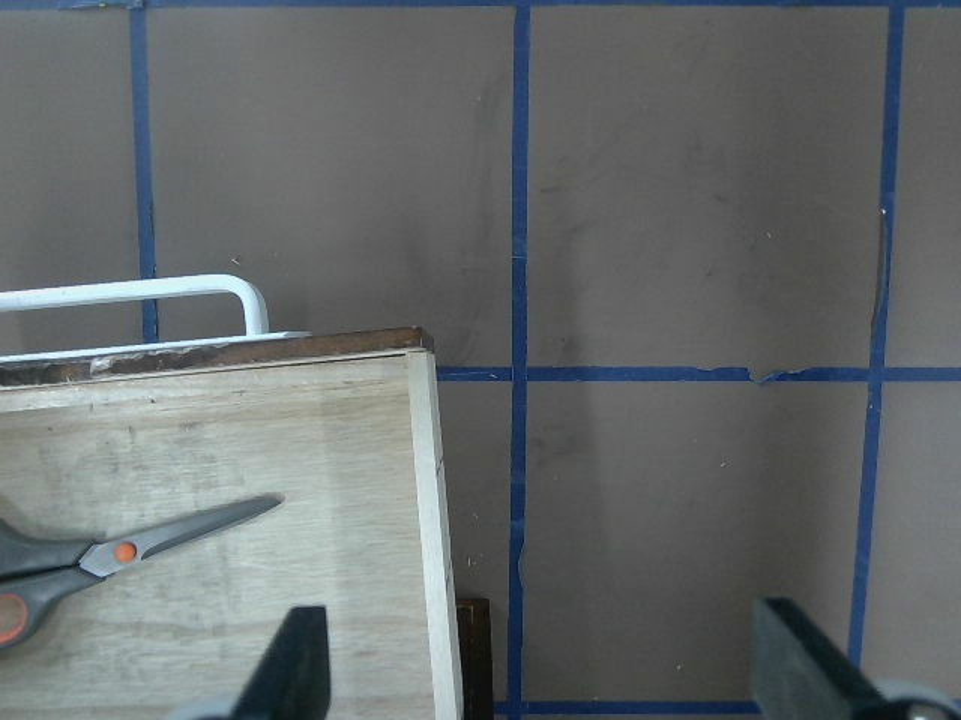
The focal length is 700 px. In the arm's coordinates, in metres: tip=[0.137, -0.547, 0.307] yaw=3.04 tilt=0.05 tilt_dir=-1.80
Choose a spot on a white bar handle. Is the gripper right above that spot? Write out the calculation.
White bar handle: at (188, 285)
Going straight down, the gripper lands at: (503, 422)
Offset right in the picture ≈ -0.145 m
Offset up in the picture ≈ 0.089 m
Picture right, in the arm's axes = (cos(yaw), sin(yaw)) = (cos(3.04), sin(3.04)) = (-0.995, 0.101)
Picture up, in the arm's axes = (-sin(yaw), cos(yaw)) = (-0.101, -0.995)
Move = offset right × picture right + offset up × picture up = -0.145 × (-0.995, 0.101) + 0.089 × (-0.101, -0.995) = (0.135, -0.103) m
Goal = tip + move = (0.137, -0.547) + (0.135, -0.103) = (0.272, -0.650) m
Distance to move = √(0.135² + (-0.103)²) = 0.170 m
Lined up (within 0.02 m)? 0.170 ≥ 0.02, so no
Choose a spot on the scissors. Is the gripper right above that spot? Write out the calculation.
Scissors: at (41, 570)
Going straight down, the gripper lands at: (503, 422)
Offset right in the picture ≈ -0.237 m
Offset up in the picture ≈ -0.051 m
Picture right, in the arm's axes = (cos(yaw), sin(yaw)) = (cos(3.04), sin(3.04)) = (-0.995, 0.101)
Picture up, in the arm's axes = (-sin(yaw), cos(yaw)) = (-0.101, -0.995)
Move = offset right × picture right + offset up × picture up = -0.237 × (-0.995, 0.101) + (-0.051) × (-0.101, -0.995) = (0.241, 0.027) m
Goal = tip + move = (0.137, -0.547) + (0.241, 0.027) = (0.378, -0.520) m
Distance to move = √(0.241² + 0.027²) = 0.243 m
Lined up (within 0.02 m)? 0.243 ≥ 0.02, so no
